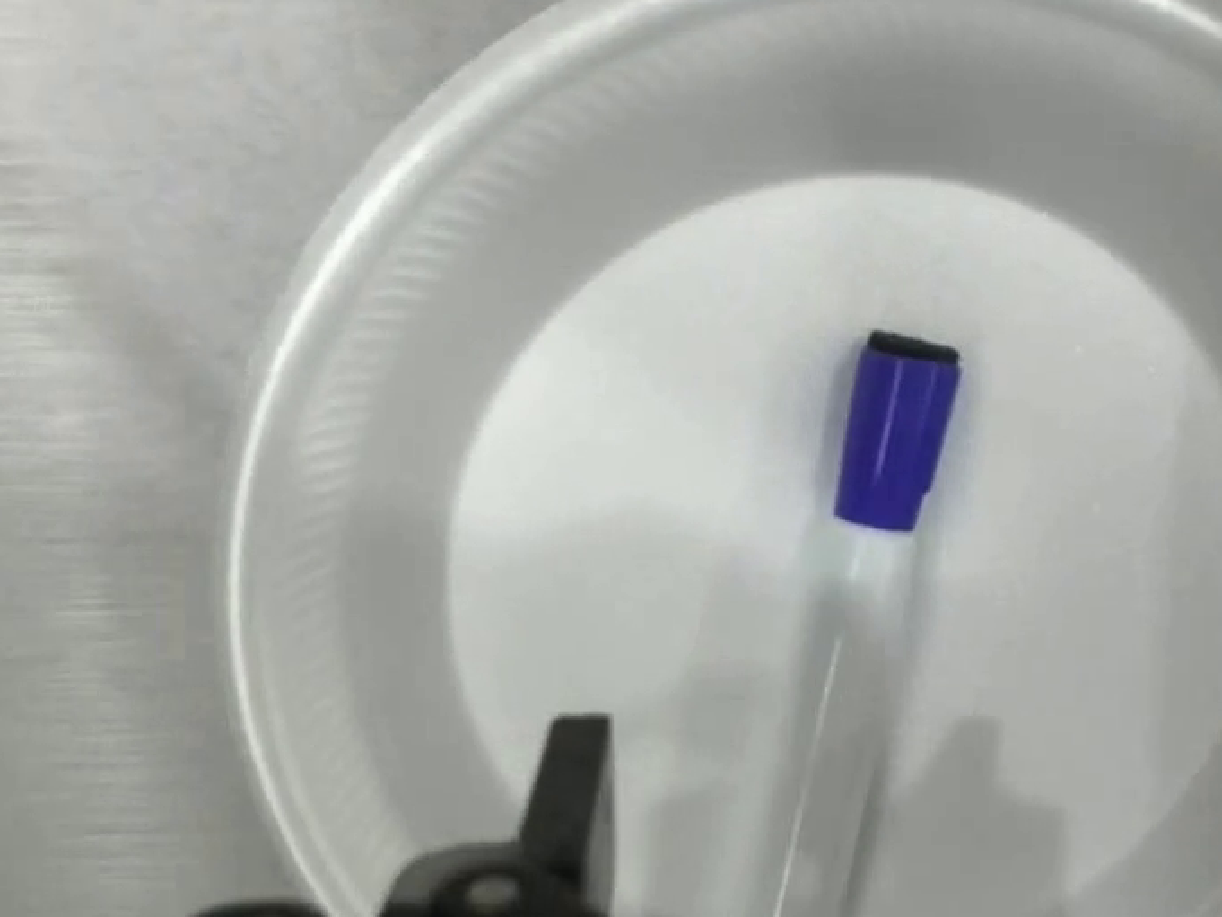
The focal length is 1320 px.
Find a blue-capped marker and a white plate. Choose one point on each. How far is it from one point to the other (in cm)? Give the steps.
Blue-capped marker: at (905, 377), depth ≈ 22.2 cm
White plate: at (993, 149), depth ≈ 22.0 cm
Gap in the image plane ≈ 4.0 cm
Depth gap = 22.2 - 22.0 = 0.2 cm
Straight-line distance = √(gap in the image plane² + depth gap²) = √(4.0² + 0.2²) = 4.0 cm
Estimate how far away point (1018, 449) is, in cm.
24.2
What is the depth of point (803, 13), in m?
0.201
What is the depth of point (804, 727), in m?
0.255
